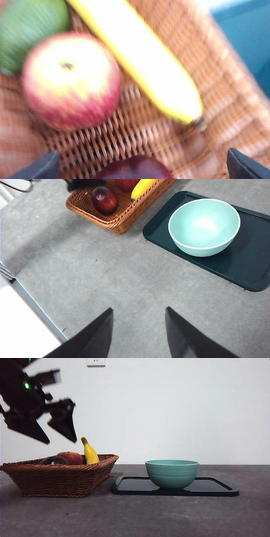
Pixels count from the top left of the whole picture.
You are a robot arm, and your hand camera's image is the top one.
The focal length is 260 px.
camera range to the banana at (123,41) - 21.3 centimeters.
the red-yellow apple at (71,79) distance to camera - 17.4 centimeters.
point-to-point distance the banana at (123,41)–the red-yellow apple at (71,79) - 6.0 centimeters.
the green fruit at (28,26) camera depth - 20.7 centimeters.
